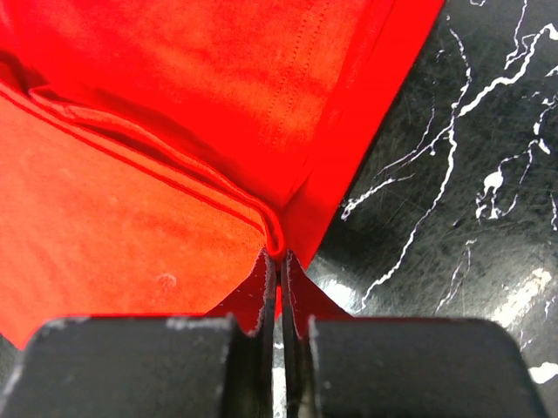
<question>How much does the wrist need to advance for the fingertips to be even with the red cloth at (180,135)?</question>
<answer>~49mm</answer>
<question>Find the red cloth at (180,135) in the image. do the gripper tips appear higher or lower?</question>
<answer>lower</answer>
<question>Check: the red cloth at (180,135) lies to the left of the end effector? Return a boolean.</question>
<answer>true</answer>
